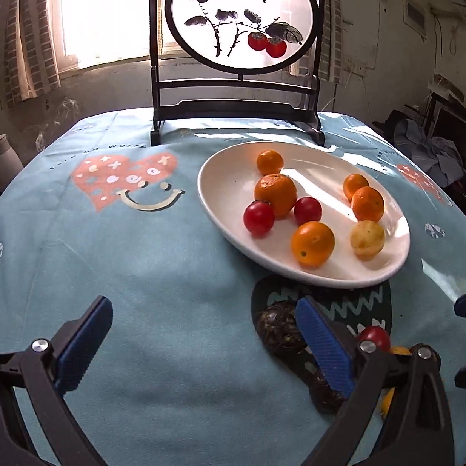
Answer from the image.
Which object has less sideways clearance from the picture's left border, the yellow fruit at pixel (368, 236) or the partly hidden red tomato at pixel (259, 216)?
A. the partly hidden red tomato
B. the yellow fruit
A. the partly hidden red tomato
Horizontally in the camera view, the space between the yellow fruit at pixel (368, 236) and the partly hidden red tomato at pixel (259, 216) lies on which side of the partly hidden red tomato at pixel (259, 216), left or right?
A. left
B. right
B. right
